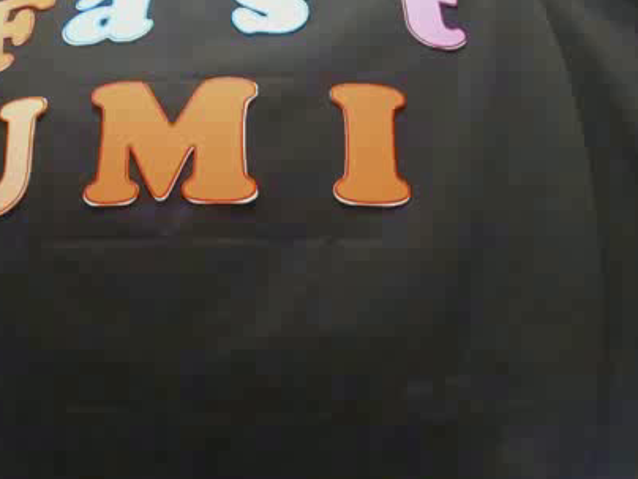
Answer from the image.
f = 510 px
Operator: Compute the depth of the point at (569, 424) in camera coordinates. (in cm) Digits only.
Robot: 113.3
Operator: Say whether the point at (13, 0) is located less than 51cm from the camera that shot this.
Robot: no
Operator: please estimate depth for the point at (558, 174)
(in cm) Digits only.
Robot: 122.1
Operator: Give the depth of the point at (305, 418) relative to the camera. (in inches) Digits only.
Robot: 43.4
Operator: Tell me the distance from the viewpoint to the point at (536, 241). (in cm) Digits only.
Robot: 118.9
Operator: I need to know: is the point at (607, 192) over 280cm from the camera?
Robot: no
